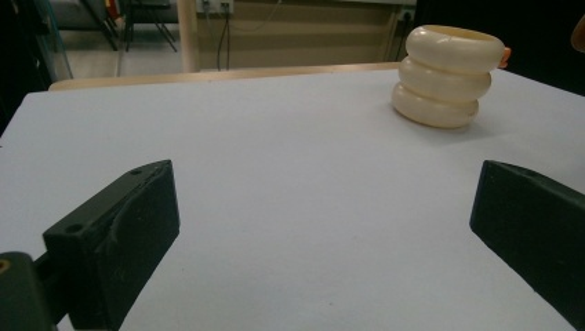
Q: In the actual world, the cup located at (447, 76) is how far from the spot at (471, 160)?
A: 95 mm
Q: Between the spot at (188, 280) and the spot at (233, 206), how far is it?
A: 63 mm
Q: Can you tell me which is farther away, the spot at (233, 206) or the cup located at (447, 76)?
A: the cup located at (447, 76)
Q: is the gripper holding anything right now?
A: no, nothing
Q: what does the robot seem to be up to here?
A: can't tell, maybe about to pick something up
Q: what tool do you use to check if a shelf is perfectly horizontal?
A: a spirit level
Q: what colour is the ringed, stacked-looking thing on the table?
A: it's a glossy cream colour.
